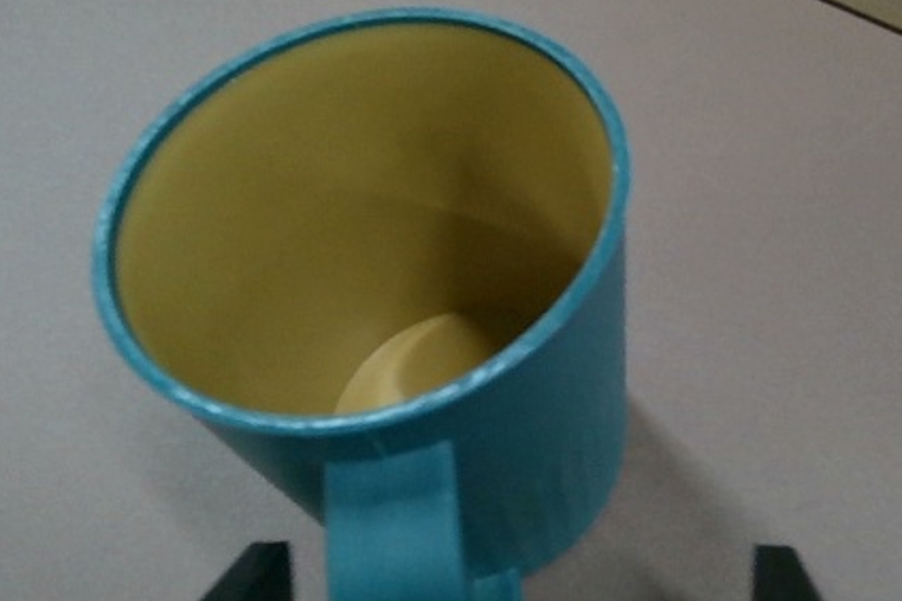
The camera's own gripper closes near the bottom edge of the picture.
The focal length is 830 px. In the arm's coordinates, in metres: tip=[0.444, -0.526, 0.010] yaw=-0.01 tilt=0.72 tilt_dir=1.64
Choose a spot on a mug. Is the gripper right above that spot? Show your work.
Mug: pixel (361, 241)
Where the gripper would land: (522, 596)
Gap right in the picture ≈ -0.035 m
Gap up in the picture ≈ 0.072 m
Picture right, in the arm's axes = (cos(yaw), sin(yaw)) = (cos(-0.01), sin(-0.01)) = (1.000, -0.010)
Picture up, in the arm's axes = (-sin(yaw), cos(yaw)) = (0.010, 1.000)
Move = gap right * picture right + gap up * picture up = -0.035 * (1.000, -0.010) + 0.072 * (0.010, 1.000) = (-0.034, 0.072) m
Goal = tip + move = (0.444, -0.526) + (-0.034, 0.072) = (0.410, -0.454) m
Distance to move = sqrt((-0.034)^2 + 0.072^2) = 0.080 m
Lined up (within 0.02 m)? 0.080 >= 0.02, so no
